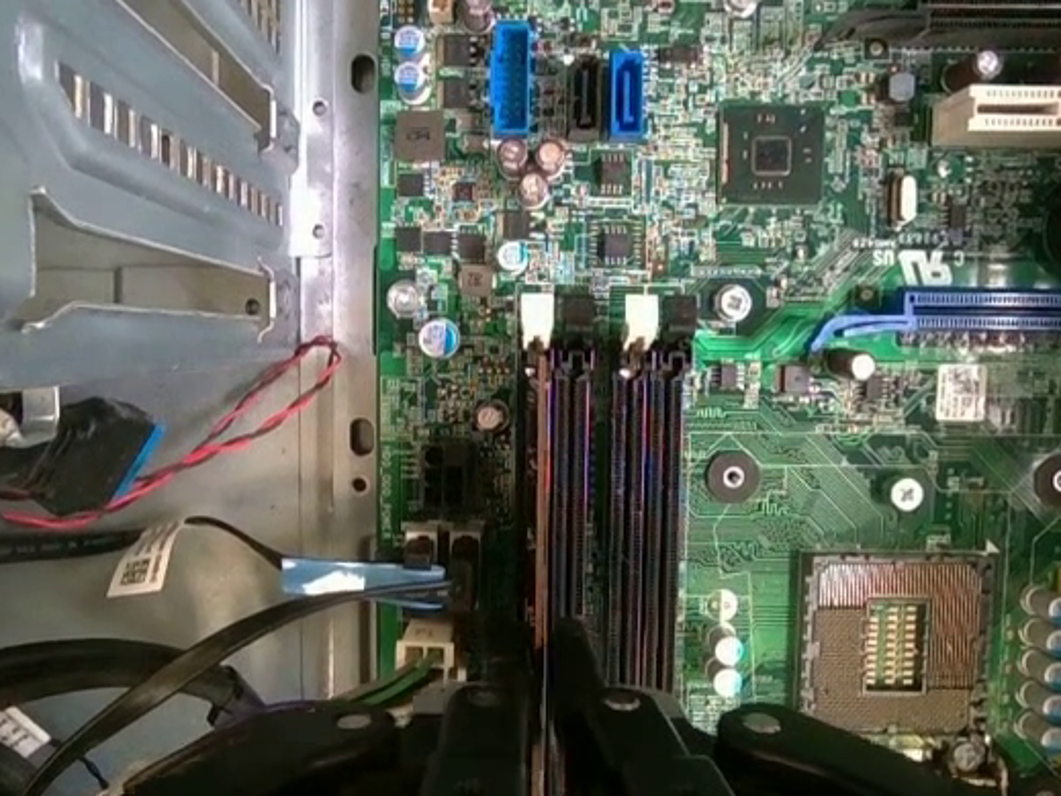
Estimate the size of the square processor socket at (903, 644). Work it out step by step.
True size ≈ 4.1 cm
Endpoints: (803, 642), (983, 646)
Size in the image = √((983 − 803)² + (646 − 642)²) = 180 px
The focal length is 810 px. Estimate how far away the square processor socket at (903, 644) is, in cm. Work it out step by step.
Depth = focal length × true size ÷ size in the image = 810 × 4.1 ÷ 180 = 18.4 cm
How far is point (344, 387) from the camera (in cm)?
19.2
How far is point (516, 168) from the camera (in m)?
0.175
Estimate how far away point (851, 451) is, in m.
0.182
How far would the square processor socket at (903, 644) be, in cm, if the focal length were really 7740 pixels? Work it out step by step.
Depth = focal length × true size ÷ size in the image = 7740 × 4.1 ÷ 180 = 176.3 cm
